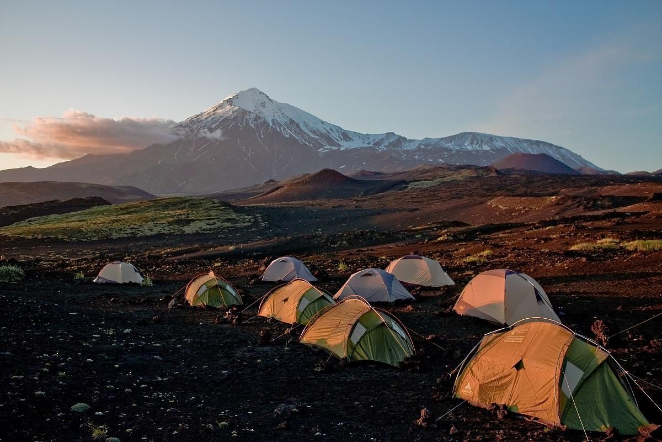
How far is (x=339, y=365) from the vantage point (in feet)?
29.7

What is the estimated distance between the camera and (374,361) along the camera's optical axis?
9133 mm

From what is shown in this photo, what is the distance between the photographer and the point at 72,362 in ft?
27.3

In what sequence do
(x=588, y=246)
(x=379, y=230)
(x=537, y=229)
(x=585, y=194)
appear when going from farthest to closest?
(x=585, y=194), (x=379, y=230), (x=537, y=229), (x=588, y=246)

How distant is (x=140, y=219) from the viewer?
57.2 m

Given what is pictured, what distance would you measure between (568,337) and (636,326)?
488 cm

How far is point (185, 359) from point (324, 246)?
24038 mm

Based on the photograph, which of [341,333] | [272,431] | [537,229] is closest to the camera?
[272,431]

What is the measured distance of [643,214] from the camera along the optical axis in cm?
3091

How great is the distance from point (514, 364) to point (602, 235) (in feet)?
65.1

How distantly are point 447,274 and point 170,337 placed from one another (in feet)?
34.4

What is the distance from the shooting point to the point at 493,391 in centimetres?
706

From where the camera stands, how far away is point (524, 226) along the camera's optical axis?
1393 inches

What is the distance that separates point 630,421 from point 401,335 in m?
4.31

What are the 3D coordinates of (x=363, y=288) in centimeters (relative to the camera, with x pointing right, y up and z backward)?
(108, -223, -1426)

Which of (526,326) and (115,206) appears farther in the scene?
(115,206)

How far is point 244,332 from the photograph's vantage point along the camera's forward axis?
39.2 ft

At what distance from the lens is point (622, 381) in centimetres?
640

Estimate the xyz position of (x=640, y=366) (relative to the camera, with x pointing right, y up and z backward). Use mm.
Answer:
(5773, -2699, -8047)

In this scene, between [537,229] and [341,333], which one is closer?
[341,333]

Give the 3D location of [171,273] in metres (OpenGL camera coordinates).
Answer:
(-9.12, -3.02, -24.75)

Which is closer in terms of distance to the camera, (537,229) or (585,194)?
(537,229)

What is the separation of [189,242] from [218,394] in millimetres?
38441
